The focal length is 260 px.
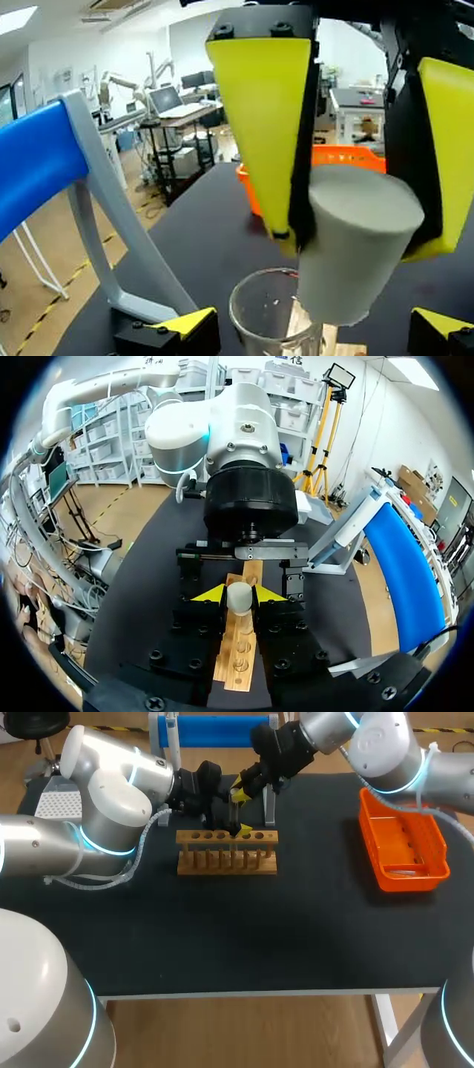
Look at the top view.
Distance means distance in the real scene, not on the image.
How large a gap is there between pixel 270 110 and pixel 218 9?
237.92 inches

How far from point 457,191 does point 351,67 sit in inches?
203.74

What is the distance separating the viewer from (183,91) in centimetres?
579.5

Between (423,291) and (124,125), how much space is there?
124.88 inches

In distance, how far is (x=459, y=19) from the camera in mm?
67

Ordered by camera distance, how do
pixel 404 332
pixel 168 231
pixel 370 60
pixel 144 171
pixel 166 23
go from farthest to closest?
pixel 166 23
pixel 370 60
pixel 144 171
pixel 168 231
pixel 404 332

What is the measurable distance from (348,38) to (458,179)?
523.2 centimetres

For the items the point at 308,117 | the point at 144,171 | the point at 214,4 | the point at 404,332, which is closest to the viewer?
the point at 308,117

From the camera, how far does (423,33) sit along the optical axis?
0.226ft

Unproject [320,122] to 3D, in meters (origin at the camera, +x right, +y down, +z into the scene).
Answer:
(1.209, -0.852, 3.719)

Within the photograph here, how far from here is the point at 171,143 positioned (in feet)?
9.610

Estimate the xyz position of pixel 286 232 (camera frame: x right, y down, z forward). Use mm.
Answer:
(14, 16, 73)

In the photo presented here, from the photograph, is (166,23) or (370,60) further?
(166,23)

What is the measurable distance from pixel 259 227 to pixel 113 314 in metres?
0.277

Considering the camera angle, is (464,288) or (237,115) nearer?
(237,115)

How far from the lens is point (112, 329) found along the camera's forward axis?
0.936ft

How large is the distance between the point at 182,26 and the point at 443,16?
21.421 feet

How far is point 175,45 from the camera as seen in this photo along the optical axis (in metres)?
5.648

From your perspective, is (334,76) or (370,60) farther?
(370,60)

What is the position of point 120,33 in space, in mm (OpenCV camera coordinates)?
(-2666, -3028, 4587)

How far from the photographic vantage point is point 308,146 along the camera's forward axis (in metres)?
0.075

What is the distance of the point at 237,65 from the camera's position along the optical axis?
0.275ft

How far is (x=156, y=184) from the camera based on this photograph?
2.797m
